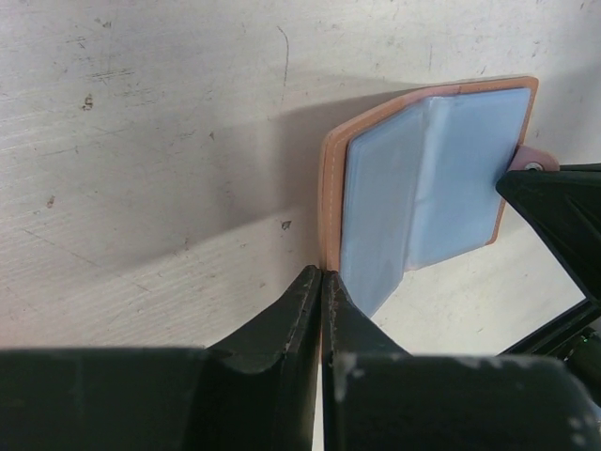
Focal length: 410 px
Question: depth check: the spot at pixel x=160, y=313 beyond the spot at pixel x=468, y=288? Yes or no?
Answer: No.

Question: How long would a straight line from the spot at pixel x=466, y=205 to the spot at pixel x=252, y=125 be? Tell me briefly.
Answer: That's roughly 129 millimeters.

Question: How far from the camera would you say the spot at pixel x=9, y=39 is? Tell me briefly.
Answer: The camera is 111 millimeters from the spot at pixel x=9, y=39.

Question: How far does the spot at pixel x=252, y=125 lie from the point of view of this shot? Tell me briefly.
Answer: It's 152 millimeters away.

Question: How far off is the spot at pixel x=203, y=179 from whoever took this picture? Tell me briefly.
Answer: That's 153 millimeters.

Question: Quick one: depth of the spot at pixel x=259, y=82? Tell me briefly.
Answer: Somewhere near 145 millimeters.

